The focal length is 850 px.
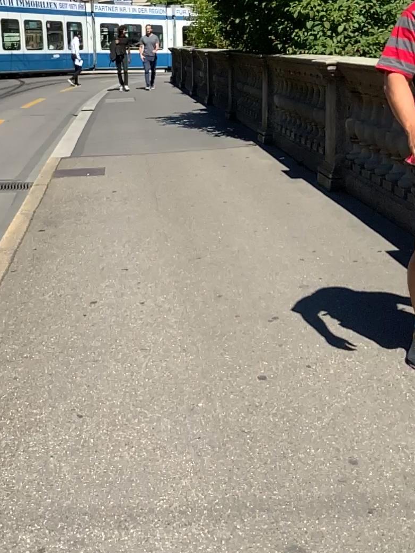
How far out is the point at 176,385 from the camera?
3331mm

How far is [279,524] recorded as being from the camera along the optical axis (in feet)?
7.96

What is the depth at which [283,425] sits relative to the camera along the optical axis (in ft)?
9.82

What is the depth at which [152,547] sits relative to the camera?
7.62 ft

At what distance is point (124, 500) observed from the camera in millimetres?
2541

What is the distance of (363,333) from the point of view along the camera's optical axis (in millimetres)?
3861

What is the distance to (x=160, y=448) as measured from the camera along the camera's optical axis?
284 centimetres

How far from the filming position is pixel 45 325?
397 cm

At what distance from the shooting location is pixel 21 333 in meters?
3.87

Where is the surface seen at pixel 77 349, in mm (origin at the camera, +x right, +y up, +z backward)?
(-565, -316, -3694)

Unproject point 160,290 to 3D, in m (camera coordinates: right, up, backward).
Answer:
(-0.25, -0.07, -4.51)
